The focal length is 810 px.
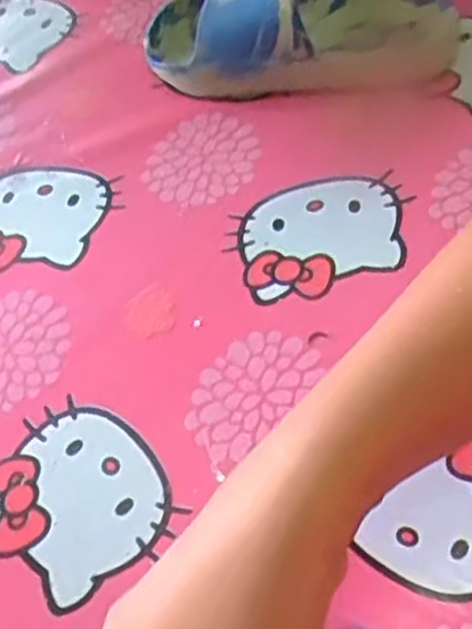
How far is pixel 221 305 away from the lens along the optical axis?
39.5 cm

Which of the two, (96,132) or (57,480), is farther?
(96,132)

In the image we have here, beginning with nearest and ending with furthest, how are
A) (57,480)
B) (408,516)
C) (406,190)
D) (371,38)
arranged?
(408,516), (57,480), (406,190), (371,38)

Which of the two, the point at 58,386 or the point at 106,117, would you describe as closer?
the point at 58,386

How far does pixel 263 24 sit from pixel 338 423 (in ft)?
0.940

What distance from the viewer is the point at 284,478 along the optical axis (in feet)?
0.748

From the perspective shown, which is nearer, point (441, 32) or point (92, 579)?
point (92, 579)

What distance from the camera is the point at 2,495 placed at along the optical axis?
36.0 centimetres

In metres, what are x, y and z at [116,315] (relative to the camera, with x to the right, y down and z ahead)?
(-0.059, 0.000, 0.404)

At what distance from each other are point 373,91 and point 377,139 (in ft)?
0.129

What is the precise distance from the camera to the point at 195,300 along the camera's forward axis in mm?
399

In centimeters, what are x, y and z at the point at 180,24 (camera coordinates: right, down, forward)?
(-3.4, -18.0, 49.6)

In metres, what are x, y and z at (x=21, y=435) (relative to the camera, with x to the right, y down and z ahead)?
(-0.098, 0.055, 0.374)

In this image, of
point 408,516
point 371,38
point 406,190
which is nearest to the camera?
point 408,516

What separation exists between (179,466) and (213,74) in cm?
22.7

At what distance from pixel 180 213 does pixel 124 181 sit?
4.3 cm

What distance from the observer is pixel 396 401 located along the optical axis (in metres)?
0.245

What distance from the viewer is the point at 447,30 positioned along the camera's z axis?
0.447m

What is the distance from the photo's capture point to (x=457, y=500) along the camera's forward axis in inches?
12.78

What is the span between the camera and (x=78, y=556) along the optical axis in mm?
340

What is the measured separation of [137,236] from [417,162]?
0.502 ft

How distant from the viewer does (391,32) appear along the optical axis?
0.456 m

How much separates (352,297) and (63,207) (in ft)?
0.562
